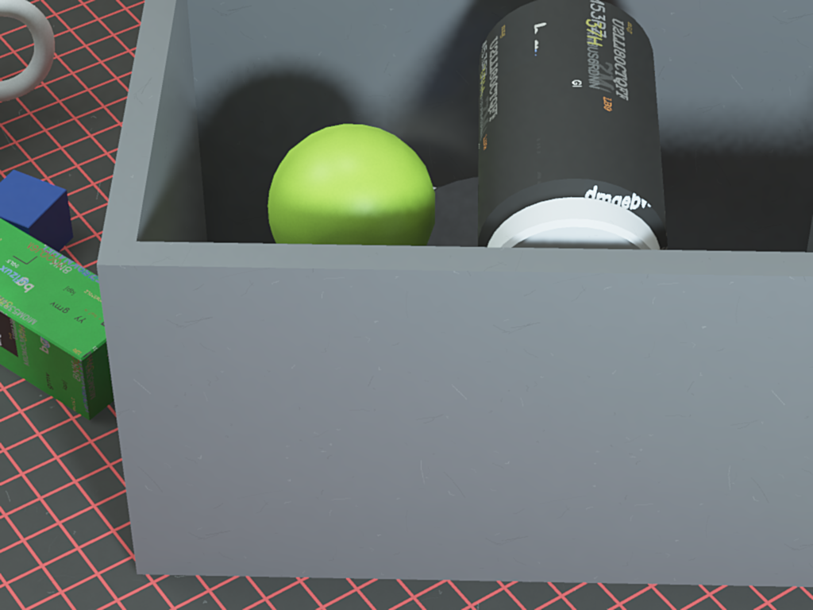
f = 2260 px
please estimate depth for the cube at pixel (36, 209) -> 1026 mm
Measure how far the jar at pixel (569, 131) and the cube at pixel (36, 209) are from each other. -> 300 mm
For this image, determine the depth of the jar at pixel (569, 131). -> 833 mm
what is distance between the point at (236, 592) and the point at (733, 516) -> 199 mm
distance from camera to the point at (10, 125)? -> 1117 mm
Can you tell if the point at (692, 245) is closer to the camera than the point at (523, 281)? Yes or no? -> no
